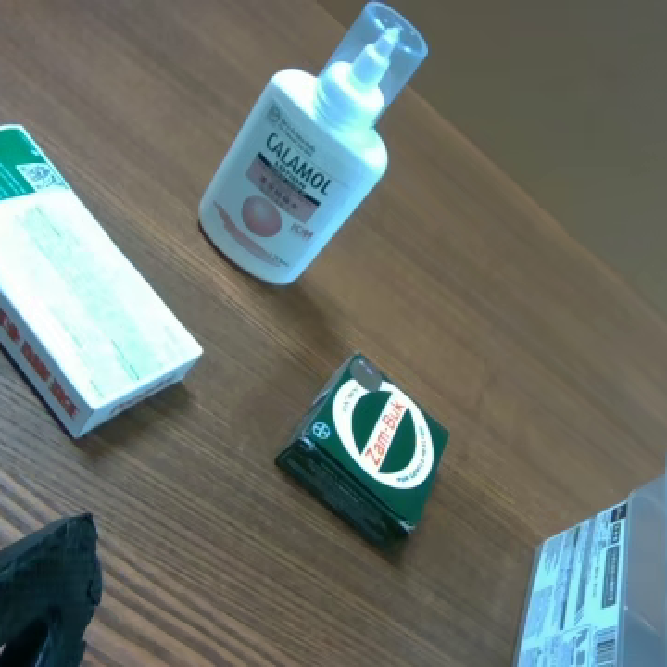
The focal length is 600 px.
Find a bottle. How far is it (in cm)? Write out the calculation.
Position in the image: (302, 167)
Endpoints: (259, 100), (377, 179)
Apparent size = sqrt((377 - 259)^2 + (179 - 100)^2) = 142 px
Real size ≈ 6.1 cm
Distance from the camera = focal length * real size / apparent size = 600 * 6.1 / 142 = 25.8 cm
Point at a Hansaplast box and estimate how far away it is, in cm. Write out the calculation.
Position in the image: (364, 453)
Endpoints: (313, 404), (427, 499)
Apparent size = sqrt((427 - 313)^2 + (499 - 404)^2) = 148 px
Real size ≈ 6.4 cm
Distance from the camera = focal length * real size / apparent size = 600 * 6.4 / 148 = 25.9 cm
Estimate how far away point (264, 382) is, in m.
0.28
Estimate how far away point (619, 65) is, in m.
0.52
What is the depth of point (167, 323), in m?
0.23
